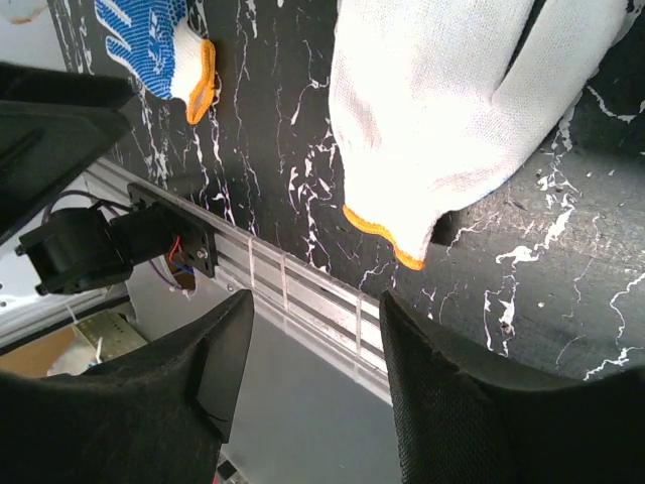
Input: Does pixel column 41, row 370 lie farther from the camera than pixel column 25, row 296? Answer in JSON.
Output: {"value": true}
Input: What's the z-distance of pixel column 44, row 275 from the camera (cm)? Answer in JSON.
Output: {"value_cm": 39.5}
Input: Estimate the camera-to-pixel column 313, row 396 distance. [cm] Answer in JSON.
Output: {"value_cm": 42.1}
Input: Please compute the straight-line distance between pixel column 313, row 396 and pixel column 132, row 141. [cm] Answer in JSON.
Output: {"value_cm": 38.9}
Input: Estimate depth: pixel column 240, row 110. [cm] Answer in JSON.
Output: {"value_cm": 33.3}
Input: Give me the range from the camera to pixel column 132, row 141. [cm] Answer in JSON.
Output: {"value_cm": 50.8}
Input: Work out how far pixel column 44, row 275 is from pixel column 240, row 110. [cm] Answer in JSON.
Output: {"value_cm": 26.3}
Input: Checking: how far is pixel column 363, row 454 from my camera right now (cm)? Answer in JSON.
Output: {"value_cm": 39.6}
